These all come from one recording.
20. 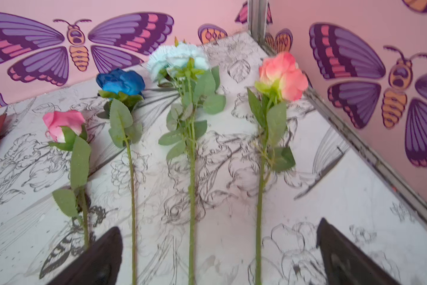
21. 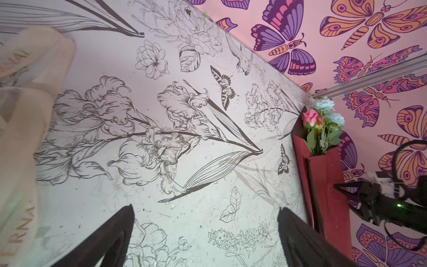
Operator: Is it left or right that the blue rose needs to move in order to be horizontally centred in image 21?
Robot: left
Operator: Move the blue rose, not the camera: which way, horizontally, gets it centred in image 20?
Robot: right
